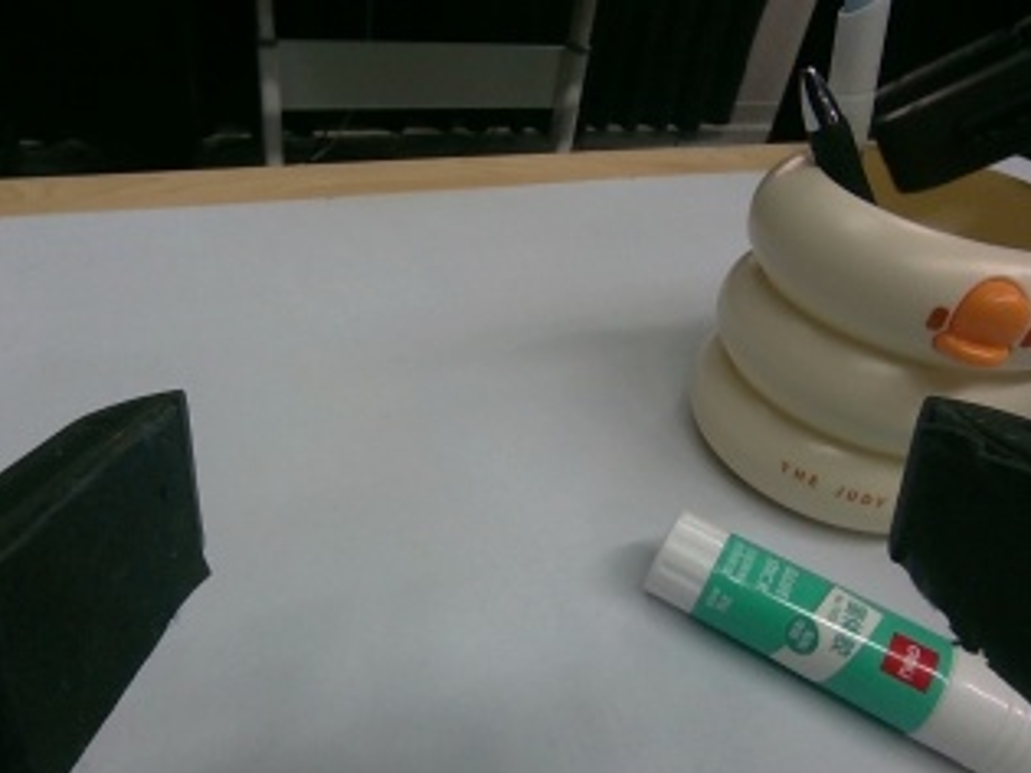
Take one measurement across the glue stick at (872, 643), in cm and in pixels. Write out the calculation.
Physical span ≈ 2.4 cm
Edges: (842, 699), (889, 613)
Apparent span = √((889 - 842)² + (699 - 613)²) = 98 px
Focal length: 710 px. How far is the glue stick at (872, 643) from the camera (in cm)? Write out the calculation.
Distance from the camera = focal length · physical span / apparent span = 710 · 2.4 / 98 = 17.4 cm
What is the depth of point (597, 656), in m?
0.186
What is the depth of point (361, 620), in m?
0.187
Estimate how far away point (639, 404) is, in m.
0.272
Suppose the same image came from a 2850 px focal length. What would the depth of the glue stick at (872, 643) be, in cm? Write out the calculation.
Distance from the camera = focal length · physical span / apparent span = 2850 · 2.4 / 98 = 69.8 cm
